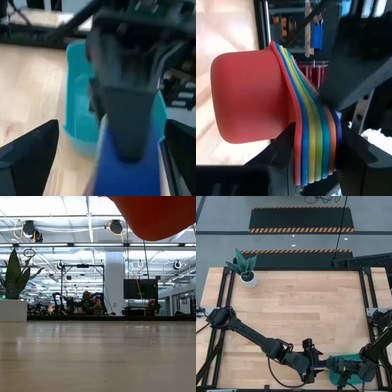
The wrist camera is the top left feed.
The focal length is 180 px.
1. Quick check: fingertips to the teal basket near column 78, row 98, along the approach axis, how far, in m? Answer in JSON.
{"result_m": 0.232}
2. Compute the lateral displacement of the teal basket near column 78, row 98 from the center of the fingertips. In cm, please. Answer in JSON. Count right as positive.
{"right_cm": -4.4}
